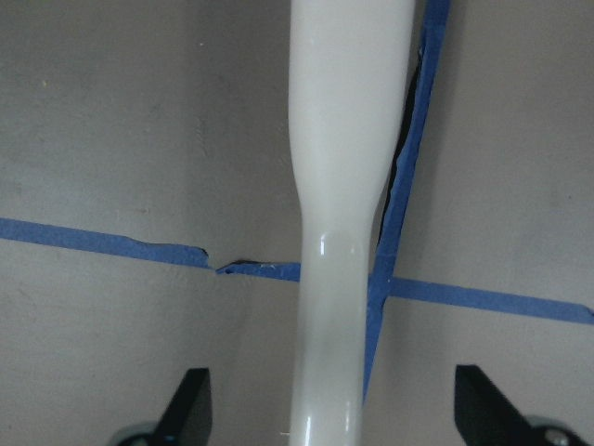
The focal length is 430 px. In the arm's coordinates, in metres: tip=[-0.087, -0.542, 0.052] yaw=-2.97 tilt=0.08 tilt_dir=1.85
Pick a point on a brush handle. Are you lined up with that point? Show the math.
Brush handle: at (349, 44)
Where the gripper would land: (331, 381)
Gap right in the picture ≈ 0.005 m
Gap up in the picture ≈ 0.117 m
Picture right, in the arm's axes = (cos(yaw), sin(yaw)) = (cos(-2.97), sin(-2.97)) = (-0.985, -0.171)
Picture up, in the arm's axes = (-sin(yaw), cos(yaw)) = (0.171, -0.985)
Move = gap right × picture right + gap up × picture up = 0.005 × (-0.985, -0.171) + 0.117 × (0.171, -0.985) = (0.015, -0.116) m
Target = tip + move = (-0.087, -0.542) + (0.015, -0.116) = (-0.072, -0.658) m
Length of the move = √(0.015² + (-0.116)²) = 0.117 m
Lined up (within 0.02 m)? 0.117 ≥ 0.02, so no
